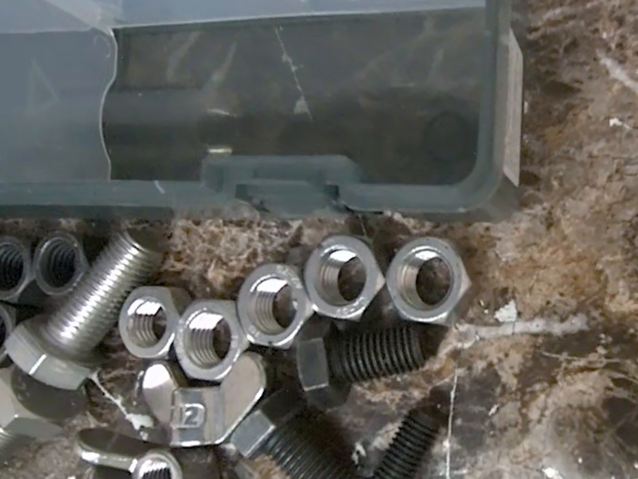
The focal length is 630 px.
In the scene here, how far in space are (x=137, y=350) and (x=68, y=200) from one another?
0.177 feet

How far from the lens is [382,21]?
8.32 inches

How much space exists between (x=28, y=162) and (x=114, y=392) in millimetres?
74

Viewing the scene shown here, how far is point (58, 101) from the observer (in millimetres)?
237

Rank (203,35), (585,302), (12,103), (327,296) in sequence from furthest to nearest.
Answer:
(203,35) > (12,103) > (327,296) > (585,302)

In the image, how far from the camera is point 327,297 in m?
0.198

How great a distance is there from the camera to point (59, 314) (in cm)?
24.0

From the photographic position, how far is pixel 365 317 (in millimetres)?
197

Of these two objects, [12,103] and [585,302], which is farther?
[12,103]

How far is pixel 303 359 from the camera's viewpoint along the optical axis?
187mm

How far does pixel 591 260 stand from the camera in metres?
0.169

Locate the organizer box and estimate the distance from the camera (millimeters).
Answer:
(505, 39), 143 millimeters

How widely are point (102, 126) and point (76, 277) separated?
1.98 inches

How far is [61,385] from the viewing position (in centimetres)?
23.5

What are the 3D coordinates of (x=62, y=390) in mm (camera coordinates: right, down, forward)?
(-78, 48, 244)

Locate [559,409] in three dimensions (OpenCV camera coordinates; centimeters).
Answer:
(6.8, 4.6, 16.8)

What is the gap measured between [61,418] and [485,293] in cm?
14.6

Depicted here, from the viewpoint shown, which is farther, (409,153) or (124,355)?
(124,355)
